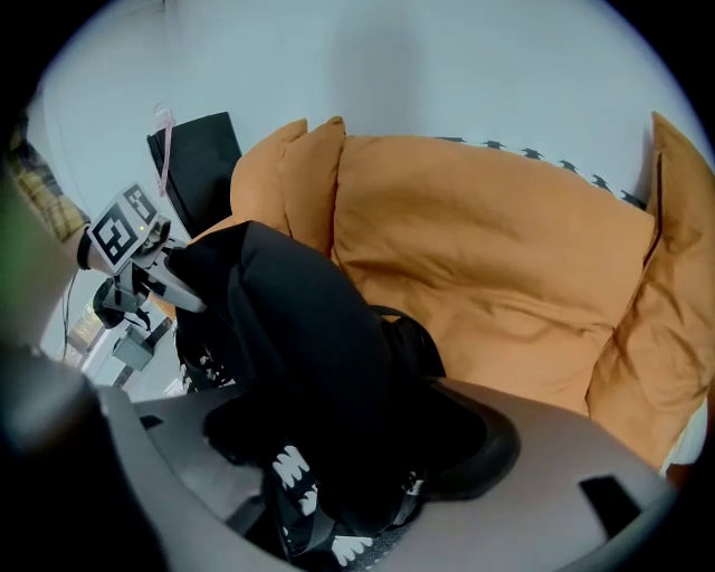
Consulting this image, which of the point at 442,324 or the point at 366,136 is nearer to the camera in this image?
the point at 442,324

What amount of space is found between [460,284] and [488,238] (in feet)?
0.182

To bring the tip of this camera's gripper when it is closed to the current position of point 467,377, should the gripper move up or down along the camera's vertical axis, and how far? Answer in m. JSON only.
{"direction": "down", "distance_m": 0.034}

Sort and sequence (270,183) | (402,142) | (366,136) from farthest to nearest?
(270,183) → (366,136) → (402,142)

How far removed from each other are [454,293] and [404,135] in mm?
210

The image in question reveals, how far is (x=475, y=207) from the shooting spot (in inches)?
5.44

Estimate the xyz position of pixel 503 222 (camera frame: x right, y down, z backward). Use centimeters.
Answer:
(13.8, -6.3, -12.5)

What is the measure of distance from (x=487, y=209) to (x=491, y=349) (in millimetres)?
139

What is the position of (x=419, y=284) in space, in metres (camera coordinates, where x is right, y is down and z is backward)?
(0.073, -0.006, -0.195)

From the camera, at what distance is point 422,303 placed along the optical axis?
0.187 meters

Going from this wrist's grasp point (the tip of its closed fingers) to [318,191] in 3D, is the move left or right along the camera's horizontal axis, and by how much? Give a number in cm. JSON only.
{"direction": "left", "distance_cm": 7.0}

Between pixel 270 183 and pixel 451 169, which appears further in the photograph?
pixel 270 183

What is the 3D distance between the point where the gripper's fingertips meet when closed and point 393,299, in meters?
0.116

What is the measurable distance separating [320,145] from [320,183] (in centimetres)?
7.4

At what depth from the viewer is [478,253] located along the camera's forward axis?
0.476 feet

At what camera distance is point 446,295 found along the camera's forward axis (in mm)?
177

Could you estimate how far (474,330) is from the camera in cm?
15.3

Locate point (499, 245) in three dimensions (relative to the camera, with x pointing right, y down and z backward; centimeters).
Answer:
(13.6, -4.2, -13.1)

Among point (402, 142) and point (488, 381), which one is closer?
point (488, 381)

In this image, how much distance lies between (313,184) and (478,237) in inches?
11.79

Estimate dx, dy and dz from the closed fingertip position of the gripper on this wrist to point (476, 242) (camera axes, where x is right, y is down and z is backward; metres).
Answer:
(0.125, -0.099, -0.038)

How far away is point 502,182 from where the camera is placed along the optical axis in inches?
4.65

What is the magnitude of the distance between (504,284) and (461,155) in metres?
0.143

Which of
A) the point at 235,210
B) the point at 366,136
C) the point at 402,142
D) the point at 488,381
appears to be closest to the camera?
the point at 488,381

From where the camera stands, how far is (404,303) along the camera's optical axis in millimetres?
196

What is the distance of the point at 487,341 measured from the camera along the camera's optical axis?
143mm

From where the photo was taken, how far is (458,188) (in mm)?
143
